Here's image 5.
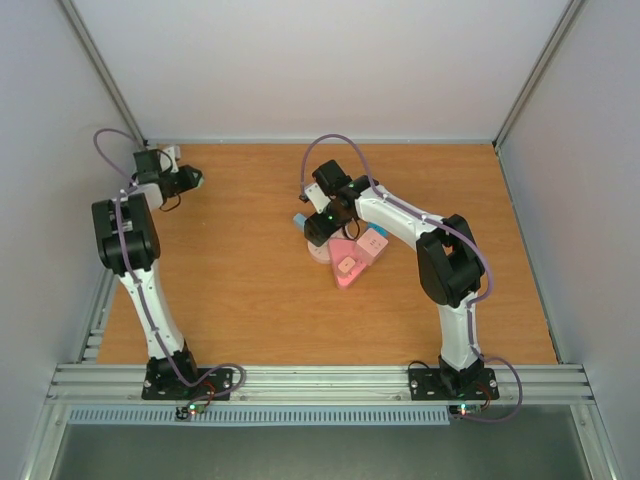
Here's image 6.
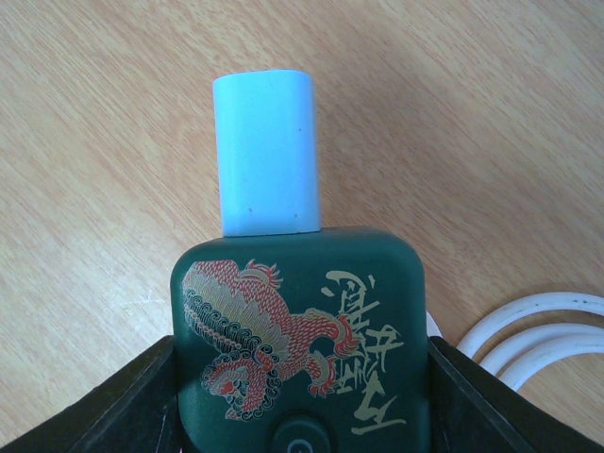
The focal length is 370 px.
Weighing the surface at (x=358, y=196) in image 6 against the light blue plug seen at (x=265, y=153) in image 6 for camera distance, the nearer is the light blue plug seen at (x=265, y=153) in image 6.
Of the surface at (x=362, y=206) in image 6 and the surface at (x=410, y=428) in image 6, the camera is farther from the surface at (x=362, y=206) in image 6.
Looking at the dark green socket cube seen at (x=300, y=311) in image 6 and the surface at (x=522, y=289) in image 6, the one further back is the surface at (x=522, y=289) in image 6.
